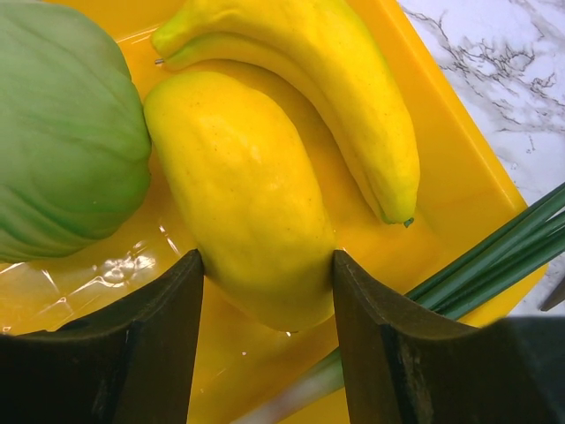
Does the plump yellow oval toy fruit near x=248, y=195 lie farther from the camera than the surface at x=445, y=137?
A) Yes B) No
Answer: B
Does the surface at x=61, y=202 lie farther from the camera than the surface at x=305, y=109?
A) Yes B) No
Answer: B
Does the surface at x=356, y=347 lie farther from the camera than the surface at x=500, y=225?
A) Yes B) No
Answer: B
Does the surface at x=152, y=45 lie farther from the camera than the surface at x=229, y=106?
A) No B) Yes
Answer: B
